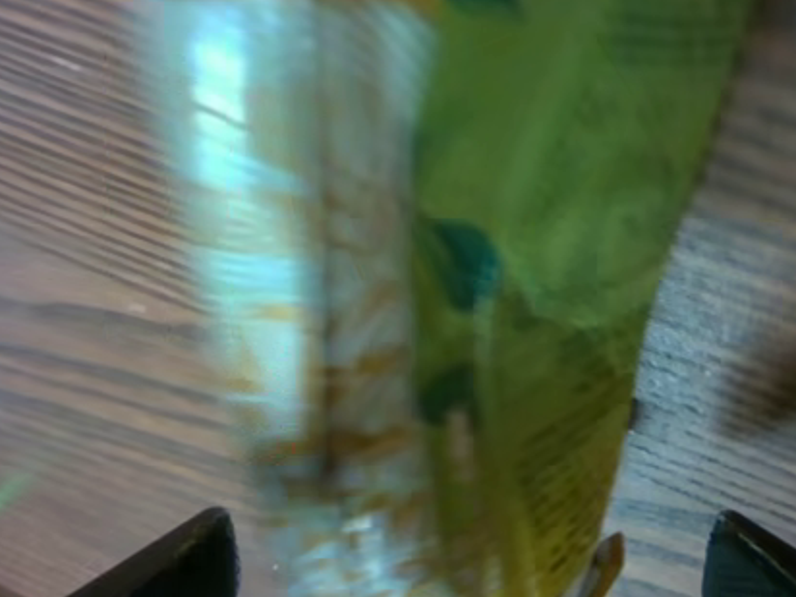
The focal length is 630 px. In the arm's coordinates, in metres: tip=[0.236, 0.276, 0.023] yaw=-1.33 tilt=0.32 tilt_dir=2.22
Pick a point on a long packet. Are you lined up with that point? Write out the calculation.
Long packet: at (483, 142)
Spot straight below the gripper: (514, 418)
Offset right in the image ≈ 0.003 m
Offset up in the image ≈ 0.062 m
Image right, in the arm's axes = (cos(yaw), sin(yaw)) = (cos(-1.33), sin(-1.33)) = (0.238, -0.971)
Image up, in the arm's axes = (-sin(yaw), cos(yaw)) = (0.971, 0.238)
Move = offset right × image right + offset up × image up = 0.003 × (0.238, -0.971) + 0.062 × (0.971, 0.238) = (0.061, 0.012) m
New position = tip + move = (0.236, 0.276) + (0.061, 0.012) = (0.297, 0.288) m
Length of the move = √(0.061² + 0.012²) = 0.062 m
Lined up (within 0.02 m)? 0.062 ≥ 0.02, so no
